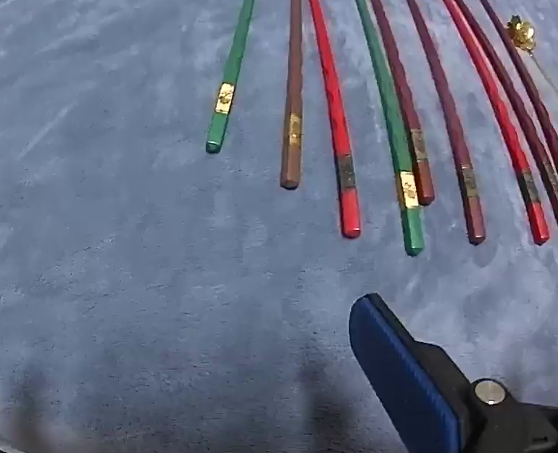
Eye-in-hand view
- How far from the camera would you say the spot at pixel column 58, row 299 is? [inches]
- ~6.7 in
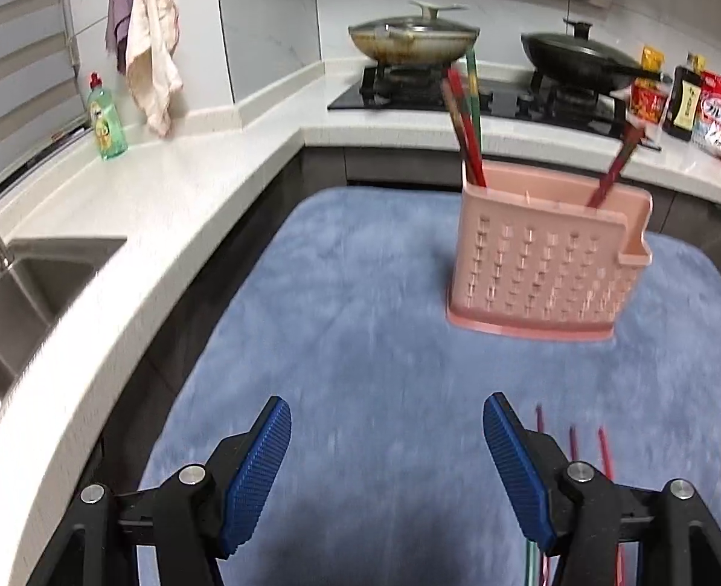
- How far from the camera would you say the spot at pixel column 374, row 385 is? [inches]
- ~12.3 in
